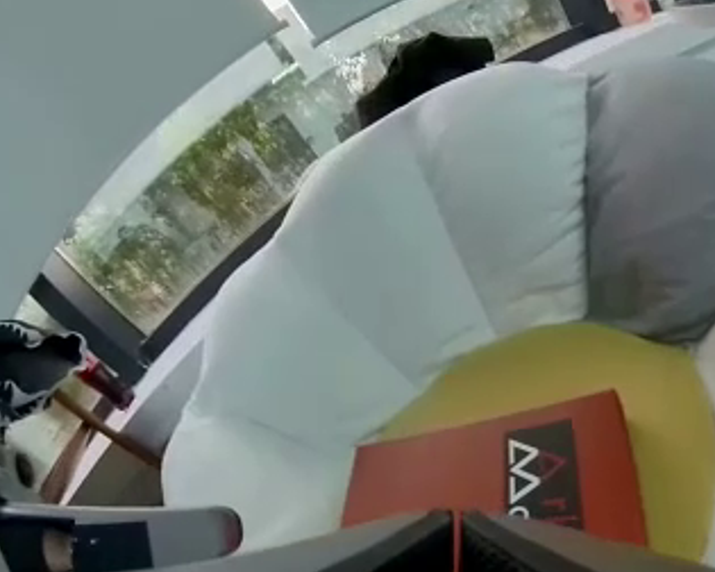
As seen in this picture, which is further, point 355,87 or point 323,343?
point 355,87

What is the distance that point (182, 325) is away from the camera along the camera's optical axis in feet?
3.02

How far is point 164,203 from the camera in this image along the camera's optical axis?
924 millimetres

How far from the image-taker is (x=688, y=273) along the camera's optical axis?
0.678 feet

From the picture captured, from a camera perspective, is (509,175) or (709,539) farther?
(509,175)

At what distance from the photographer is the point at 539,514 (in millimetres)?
158

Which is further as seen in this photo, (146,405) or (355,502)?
(146,405)

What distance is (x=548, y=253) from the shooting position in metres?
0.34

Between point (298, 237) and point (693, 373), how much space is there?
0.49 metres

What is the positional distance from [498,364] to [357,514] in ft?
0.72

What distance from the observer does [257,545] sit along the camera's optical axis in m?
0.30

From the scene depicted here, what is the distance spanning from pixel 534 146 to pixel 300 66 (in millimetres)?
734

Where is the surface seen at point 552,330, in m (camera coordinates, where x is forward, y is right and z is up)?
(0.340, 0.218, -0.046)

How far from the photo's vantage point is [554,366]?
297 millimetres

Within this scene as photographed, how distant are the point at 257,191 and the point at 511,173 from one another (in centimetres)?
76.1

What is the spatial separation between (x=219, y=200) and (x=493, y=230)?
799 mm

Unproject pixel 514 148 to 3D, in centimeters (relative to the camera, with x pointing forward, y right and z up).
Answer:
(35.1, 16.7, 16.1)

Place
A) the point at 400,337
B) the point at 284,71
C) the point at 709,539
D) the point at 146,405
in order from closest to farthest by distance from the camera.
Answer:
the point at 709,539 < the point at 400,337 < the point at 146,405 < the point at 284,71

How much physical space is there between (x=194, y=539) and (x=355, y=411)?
31.2cm

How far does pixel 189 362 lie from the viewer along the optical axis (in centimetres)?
64.7

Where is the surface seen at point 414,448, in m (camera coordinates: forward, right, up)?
(0.264, 0.043, -0.136)

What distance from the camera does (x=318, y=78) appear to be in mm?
872

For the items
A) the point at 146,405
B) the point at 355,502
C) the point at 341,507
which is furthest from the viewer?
the point at 146,405
